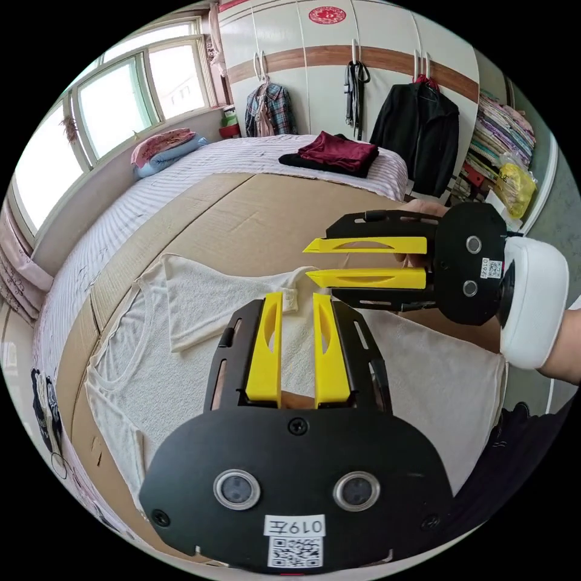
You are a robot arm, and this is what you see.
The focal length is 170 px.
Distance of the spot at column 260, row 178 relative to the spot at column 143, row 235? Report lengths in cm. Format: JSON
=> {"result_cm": 48.9}
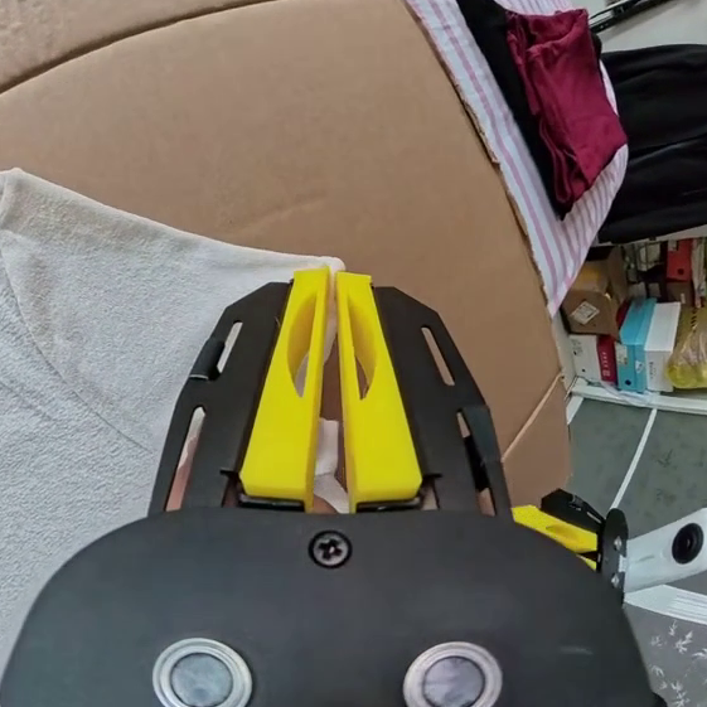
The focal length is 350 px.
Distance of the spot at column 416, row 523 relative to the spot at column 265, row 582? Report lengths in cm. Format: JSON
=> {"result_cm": 2.6}
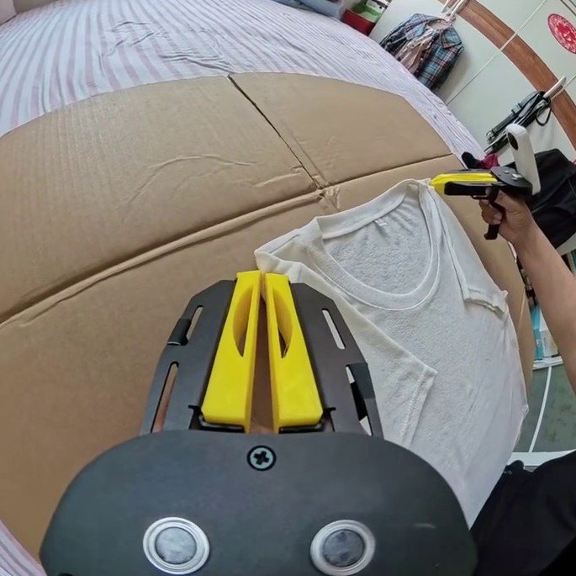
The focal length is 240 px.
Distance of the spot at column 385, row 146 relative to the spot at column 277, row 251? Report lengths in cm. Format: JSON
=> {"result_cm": 41.3}
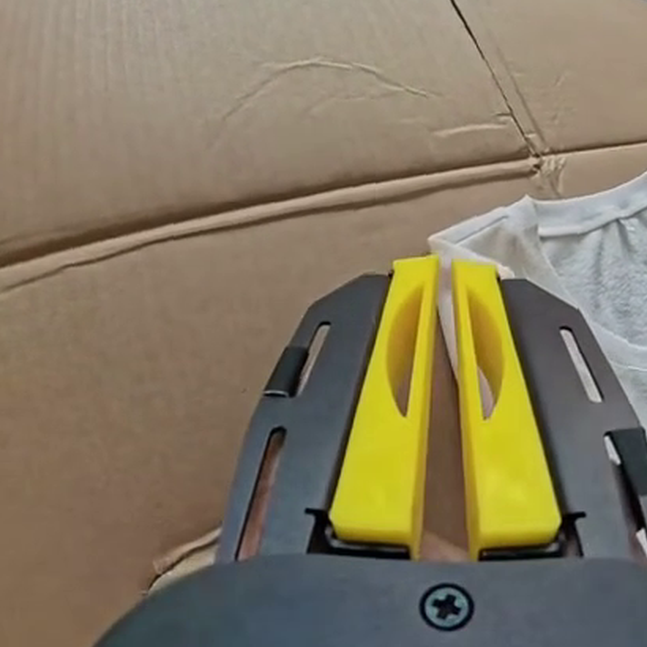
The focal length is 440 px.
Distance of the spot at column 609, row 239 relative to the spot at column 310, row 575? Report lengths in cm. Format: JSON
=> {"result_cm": 37.3}
